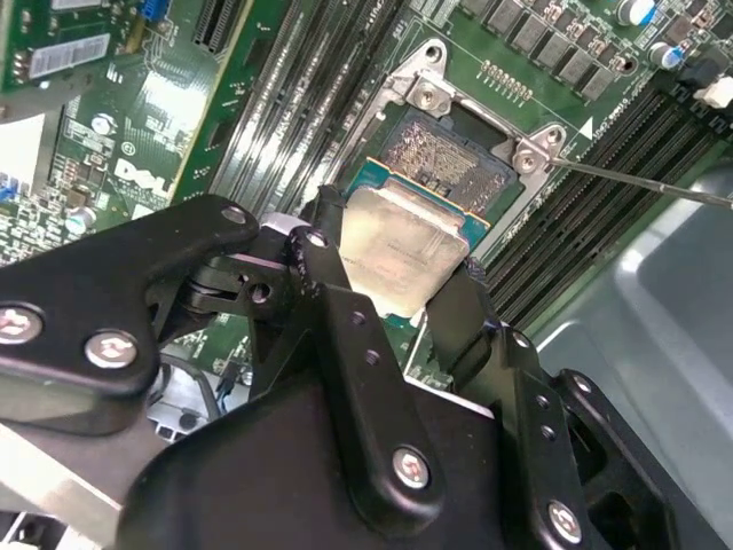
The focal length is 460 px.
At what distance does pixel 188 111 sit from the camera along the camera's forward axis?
0.168 metres

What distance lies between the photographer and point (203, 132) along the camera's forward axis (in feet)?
0.463

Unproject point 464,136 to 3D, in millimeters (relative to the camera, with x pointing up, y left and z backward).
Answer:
(51, -38, -171)

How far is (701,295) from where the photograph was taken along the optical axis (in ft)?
0.542

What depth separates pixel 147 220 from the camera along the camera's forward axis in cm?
8.8

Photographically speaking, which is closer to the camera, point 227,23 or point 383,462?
point 383,462

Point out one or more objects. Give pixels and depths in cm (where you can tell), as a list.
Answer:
- cpu [403,242]: 14.2 cm
- thin wire lever [641,182]

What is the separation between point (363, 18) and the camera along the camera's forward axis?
14.9 cm

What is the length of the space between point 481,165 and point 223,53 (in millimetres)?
102

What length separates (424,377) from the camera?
0.246 metres

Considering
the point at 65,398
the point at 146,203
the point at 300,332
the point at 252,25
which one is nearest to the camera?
the point at 65,398

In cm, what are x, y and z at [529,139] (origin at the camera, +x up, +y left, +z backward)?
(5.0, -6.2, -17.1)

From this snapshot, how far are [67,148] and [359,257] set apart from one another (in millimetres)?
126

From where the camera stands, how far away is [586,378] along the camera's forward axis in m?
0.116

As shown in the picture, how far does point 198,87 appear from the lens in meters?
0.163

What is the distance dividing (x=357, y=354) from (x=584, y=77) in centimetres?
13.9

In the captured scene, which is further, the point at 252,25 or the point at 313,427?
the point at 252,25

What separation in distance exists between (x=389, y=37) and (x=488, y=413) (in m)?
0.124
